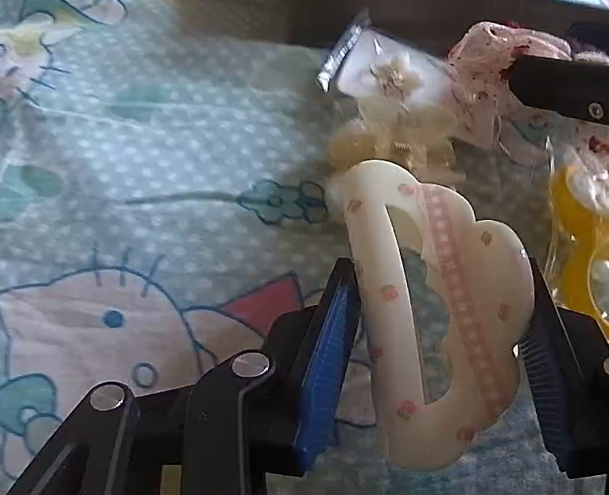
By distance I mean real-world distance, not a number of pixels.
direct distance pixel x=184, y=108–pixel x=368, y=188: 9 cm
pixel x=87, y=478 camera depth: 6 cm
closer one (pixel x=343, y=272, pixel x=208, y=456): pixel x=208, y=456
